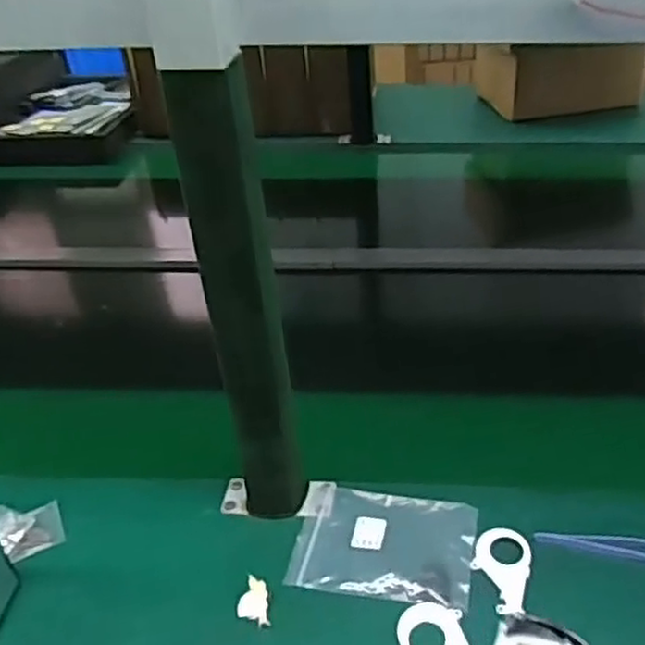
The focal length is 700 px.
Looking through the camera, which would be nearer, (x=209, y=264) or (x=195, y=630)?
(x=209, y=264)

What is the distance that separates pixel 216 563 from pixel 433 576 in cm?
18.5

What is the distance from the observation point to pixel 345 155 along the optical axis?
146.0cm

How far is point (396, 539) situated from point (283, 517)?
10.6 cm

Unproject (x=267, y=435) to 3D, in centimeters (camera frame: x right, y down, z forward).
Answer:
(-4.2, 9.1, 57.6)

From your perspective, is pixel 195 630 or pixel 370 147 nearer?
pixel 195 630

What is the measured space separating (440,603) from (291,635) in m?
0.119

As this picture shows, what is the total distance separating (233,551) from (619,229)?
1422 mm

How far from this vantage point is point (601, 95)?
1486 mm

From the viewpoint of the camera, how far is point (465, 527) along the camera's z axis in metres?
0.608

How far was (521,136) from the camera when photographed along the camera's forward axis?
5.024 ft

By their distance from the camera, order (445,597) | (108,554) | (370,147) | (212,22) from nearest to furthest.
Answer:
(212,22)
(445,597)
(108,554)
(370,147)

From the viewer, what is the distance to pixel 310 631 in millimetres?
551

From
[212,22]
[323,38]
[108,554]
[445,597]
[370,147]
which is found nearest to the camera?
[212,22]

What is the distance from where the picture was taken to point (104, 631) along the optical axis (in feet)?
1.891

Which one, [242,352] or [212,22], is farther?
[242,352]

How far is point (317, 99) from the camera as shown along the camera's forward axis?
1.447 m

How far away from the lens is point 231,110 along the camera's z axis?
1.420 feet

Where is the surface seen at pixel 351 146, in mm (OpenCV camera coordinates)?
(62, -364, 1435)

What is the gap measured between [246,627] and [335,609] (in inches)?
2.74

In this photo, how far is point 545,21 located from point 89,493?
1.863ft

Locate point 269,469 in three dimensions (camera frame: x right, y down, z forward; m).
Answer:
(-0.042, 0.122, 0.596)

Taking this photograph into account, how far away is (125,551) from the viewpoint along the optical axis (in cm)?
63.5
